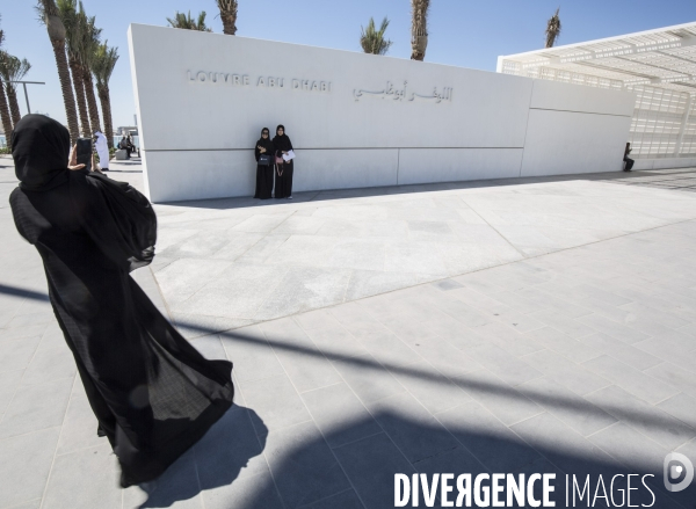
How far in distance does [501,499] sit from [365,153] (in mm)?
10329

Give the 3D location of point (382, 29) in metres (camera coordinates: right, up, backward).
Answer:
(2.46, 16.16, -29.45)

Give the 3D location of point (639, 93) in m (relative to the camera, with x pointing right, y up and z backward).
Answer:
(14.07, 7.78, -19.78)

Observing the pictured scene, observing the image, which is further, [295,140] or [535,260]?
[295,140]

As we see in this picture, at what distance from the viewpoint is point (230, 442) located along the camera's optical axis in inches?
91.6

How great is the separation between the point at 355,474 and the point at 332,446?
0.75 feet

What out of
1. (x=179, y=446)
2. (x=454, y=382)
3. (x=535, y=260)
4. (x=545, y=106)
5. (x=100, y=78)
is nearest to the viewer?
(x=179, y=446)

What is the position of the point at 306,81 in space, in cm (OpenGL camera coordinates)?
(-102, 428, -1016)

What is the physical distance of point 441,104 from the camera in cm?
1238

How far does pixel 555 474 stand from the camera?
7.06 ft

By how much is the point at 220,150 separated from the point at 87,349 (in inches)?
328

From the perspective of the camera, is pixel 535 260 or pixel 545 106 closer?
pixel 535 260

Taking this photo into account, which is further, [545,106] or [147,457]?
[545,106]

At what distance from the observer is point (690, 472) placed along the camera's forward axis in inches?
85.3

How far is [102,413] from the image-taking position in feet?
6.82

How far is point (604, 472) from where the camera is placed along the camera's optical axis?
2.17 m

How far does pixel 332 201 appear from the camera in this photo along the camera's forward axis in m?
9.63

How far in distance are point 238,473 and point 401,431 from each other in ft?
3.10

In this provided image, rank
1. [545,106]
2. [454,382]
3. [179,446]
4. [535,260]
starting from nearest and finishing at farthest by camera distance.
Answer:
[179,446], [454,382], [535,260], [545,106]

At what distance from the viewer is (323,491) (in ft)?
6.65

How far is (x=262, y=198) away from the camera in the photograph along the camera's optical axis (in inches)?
391

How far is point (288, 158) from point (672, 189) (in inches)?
501

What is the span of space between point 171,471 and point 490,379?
213 centimetres
